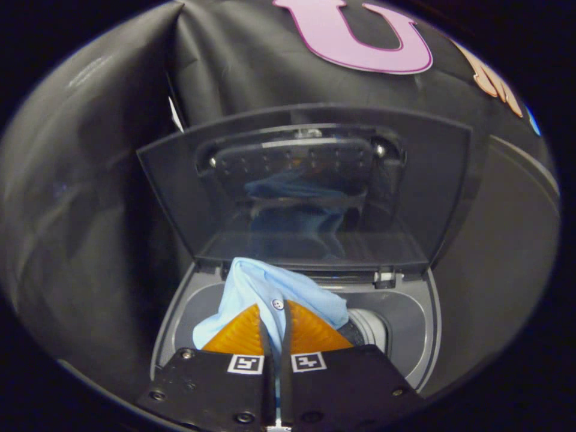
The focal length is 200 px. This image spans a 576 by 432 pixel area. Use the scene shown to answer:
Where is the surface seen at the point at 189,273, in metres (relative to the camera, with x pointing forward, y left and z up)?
(0.265, 0.152, -0.102)

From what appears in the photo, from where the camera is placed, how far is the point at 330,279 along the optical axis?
23.1 cm

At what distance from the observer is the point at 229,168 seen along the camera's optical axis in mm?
184

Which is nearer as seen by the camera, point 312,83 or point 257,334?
point 257,334

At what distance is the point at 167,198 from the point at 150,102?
9.68 inches

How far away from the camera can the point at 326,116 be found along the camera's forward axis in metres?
0.138

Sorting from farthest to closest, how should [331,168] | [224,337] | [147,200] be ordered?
[147,200] → [331,168] → [224,337]

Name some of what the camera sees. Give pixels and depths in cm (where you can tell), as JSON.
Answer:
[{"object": "dark see-through lid", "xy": [429, 192]}, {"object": "grey washing machine", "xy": [417, 336]}, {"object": "small white latch", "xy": [383, 278], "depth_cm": 21.9}, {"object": "light blue buttoned shirt", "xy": [261, 288]}]

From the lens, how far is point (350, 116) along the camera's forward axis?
135mm

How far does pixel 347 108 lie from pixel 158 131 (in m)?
0.346

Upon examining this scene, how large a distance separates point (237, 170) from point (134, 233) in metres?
0.226

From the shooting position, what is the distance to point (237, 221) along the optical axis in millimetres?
238

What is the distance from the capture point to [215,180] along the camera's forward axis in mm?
197

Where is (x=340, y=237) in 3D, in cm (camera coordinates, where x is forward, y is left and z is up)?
(23.3, -6.4, -3.0)

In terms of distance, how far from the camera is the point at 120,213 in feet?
0.730

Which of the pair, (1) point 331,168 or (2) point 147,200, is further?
(2) point 147,200

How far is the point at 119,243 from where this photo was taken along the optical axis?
21.4cm

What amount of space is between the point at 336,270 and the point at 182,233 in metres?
0.226
